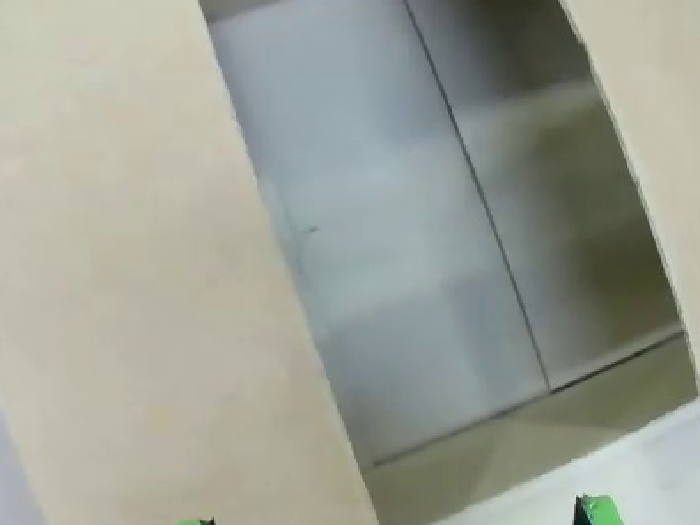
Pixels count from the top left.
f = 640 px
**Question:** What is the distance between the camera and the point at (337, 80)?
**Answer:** I'd estimate 0.351 m.

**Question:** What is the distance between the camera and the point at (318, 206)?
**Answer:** I'd estimate 0.340 m.

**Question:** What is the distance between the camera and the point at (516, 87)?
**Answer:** I'd estimate 0.388 m.

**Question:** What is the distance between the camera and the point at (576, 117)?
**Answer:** I'd estimate 0.400 m.

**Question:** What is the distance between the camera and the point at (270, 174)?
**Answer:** I'd estimate 0.335 m.

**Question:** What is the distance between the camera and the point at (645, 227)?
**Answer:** I'd estimate 0.408 m.

